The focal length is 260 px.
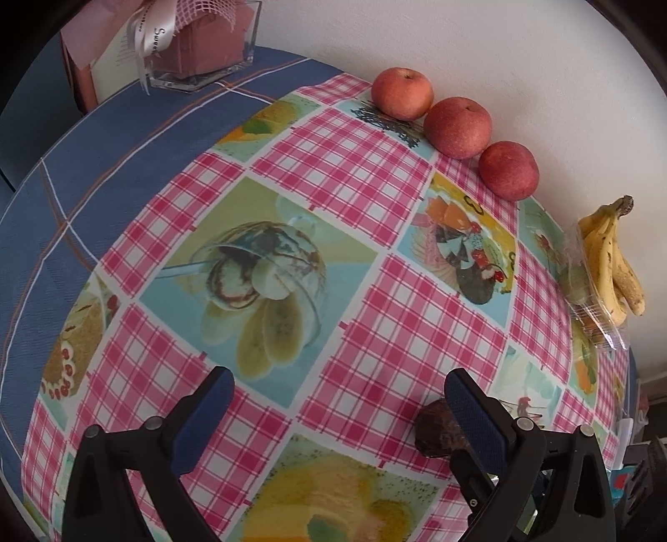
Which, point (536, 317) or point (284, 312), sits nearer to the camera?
point (284, 312)

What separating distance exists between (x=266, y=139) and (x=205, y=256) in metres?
0.11

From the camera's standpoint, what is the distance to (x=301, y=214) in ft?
0.53

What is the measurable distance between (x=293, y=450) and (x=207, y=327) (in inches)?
3.20

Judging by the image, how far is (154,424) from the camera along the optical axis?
6.0 centimetres

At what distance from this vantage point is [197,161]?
157 millimetres

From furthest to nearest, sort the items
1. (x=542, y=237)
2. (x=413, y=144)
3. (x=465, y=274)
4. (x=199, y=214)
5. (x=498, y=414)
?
(x=542, y=237) → (x=413, y=144) → (x=465, y=274) → (x=199, y=214) → (x=498, y=414)

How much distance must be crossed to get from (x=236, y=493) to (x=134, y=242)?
0.17 m

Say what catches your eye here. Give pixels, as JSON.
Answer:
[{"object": "glass vase", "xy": [204, 50]}]

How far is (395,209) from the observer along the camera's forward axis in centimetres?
17.7

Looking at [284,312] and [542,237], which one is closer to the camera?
[284,312]

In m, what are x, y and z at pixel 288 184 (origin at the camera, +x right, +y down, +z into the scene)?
(-0.034, -0.076, 0.165)

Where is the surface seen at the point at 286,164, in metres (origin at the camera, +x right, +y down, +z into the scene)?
(-0.038, -0.096, 0.170)

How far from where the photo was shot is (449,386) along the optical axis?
0.10 meters

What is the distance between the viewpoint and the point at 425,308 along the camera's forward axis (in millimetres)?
161

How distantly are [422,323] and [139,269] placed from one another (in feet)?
0.60

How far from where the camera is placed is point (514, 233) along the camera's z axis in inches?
8.73

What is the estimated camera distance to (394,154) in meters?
0.20
